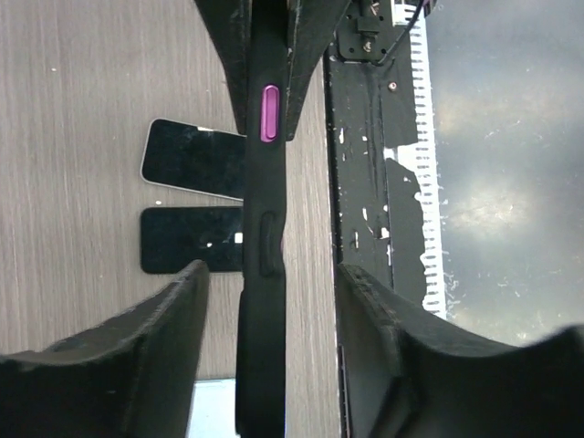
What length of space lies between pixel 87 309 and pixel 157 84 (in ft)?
0.819

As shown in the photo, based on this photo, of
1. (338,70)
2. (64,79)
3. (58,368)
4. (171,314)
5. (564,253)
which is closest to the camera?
(58,368)

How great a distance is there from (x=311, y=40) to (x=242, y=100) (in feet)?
0.112

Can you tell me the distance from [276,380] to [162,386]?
0.123 feet

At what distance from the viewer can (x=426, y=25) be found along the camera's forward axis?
1.615ft

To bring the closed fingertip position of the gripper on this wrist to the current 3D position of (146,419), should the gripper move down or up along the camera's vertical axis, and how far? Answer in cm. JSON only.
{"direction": "down", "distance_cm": 1.7}

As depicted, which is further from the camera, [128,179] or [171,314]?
[128,179]

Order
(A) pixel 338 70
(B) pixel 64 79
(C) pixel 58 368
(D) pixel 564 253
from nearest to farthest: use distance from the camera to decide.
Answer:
1. (C) pixel 58 368
2. (B) pixel 64 79
3. (A) pixel 338 70
4. (D) pixel 564 253

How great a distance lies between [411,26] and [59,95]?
1.355ft

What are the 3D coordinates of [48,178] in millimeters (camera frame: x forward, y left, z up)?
(399, 250, 42)

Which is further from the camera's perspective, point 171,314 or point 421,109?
point 421,109

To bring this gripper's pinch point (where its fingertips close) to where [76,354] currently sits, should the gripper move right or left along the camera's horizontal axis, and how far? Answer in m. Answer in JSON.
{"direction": "left", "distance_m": 0.029}

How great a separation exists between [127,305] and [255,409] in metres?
0.348

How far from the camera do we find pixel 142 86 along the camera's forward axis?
0.421 meters

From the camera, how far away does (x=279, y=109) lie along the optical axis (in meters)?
0.121

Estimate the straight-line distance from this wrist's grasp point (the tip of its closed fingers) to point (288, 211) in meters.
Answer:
0.301

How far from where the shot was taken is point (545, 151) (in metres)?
0.520

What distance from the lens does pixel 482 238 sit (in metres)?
0.496

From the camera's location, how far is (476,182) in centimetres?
49.7

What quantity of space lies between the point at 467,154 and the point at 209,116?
31.9 cm

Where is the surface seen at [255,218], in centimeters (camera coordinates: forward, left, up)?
(11.3, 1.1, 0.0)

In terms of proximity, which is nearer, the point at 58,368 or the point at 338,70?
the point at 58,368

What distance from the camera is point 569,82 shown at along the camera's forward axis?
532 millimetres

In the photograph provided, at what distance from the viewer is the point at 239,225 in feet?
1.410

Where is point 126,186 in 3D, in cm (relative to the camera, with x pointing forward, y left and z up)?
(41.4, 17.6, 3.4)

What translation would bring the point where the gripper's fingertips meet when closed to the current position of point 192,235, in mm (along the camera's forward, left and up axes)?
(272, 101, 1)

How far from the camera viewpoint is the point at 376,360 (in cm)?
8.6
